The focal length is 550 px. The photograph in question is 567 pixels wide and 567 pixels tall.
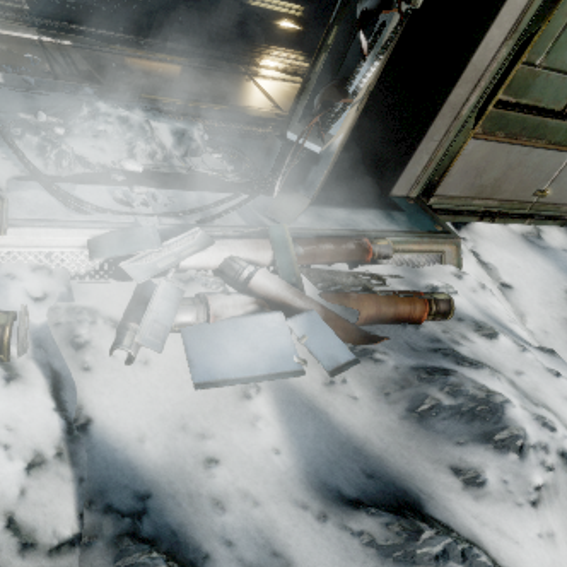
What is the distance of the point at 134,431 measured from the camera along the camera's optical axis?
3245 millimetres

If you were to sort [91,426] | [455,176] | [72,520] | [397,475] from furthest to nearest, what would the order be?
[455,176]
[397,475]
[91,426]
[72,520]

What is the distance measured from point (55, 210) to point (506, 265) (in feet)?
17.2

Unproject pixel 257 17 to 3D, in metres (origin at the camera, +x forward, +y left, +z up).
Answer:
(11.33, 0.64, 5.33)

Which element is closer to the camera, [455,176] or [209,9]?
[455,176]

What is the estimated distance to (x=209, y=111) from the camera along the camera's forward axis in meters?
7.85

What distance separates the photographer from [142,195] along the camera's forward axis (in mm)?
4577

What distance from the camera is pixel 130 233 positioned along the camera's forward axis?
404 centimetres

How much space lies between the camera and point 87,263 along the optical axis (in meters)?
4.03

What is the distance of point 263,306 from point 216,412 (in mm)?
939

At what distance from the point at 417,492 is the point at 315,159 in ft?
10.1

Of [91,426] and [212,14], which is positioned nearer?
[91,426]

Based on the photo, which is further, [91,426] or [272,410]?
[272,410]

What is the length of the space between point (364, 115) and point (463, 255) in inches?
85.6

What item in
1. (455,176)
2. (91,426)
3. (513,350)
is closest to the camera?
(91,426)

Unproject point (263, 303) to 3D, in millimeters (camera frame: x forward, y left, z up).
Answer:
(4203, 180, -154)

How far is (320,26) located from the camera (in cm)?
1258

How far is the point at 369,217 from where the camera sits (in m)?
5.92

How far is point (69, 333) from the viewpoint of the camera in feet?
11.3

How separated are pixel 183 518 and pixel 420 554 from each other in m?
1.30

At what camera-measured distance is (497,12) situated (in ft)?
18.1

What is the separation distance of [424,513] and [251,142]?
14.2ft

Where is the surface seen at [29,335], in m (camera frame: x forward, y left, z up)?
(3.29, 1.65, -0.34)
